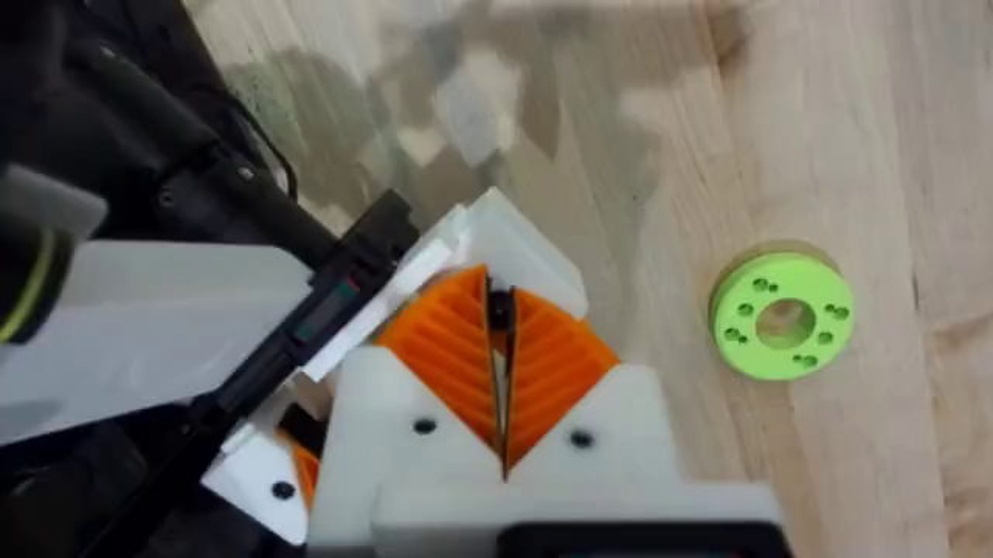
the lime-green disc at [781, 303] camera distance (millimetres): 383
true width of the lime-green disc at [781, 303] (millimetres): 90
